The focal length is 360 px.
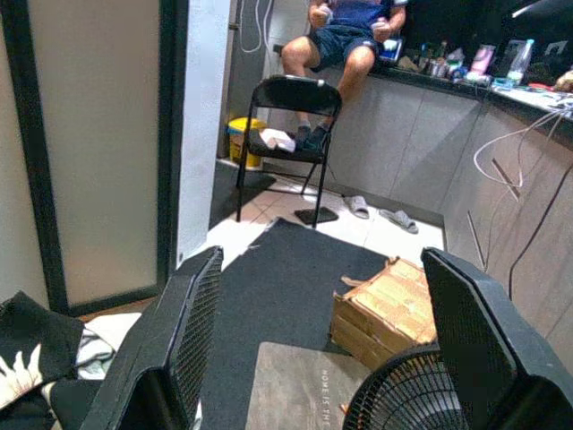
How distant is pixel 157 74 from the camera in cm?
89.2

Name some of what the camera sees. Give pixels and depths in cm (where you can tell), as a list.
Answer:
- garment (31,345): 32.2 cm
- person (345,35): 177.7 cm
- black folding chair (287,98)

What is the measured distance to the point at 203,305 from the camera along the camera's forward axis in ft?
0.288

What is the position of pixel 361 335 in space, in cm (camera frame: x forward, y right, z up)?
(106.3, 21.8, -36.2)

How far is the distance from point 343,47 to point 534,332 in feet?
6.337

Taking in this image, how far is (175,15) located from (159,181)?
0.420 m

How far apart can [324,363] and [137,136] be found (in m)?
0.824

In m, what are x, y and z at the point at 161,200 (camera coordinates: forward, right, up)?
(1.033, -0.357, 0.034)

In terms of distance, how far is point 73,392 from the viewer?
0.292 m

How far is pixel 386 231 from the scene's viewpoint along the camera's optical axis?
6.160 feet

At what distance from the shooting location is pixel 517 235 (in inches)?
38.87

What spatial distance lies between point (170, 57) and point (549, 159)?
100.1 cm

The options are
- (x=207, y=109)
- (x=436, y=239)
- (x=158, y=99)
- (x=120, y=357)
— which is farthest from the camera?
(x=436, y=239)

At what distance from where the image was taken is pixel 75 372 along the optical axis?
33.1 centimetres

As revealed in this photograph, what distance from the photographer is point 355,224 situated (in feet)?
6.182

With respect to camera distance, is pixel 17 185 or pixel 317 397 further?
pixel 317 397

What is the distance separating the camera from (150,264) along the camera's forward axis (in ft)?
3.642

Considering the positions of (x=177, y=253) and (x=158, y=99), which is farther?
(x=177, y=253)
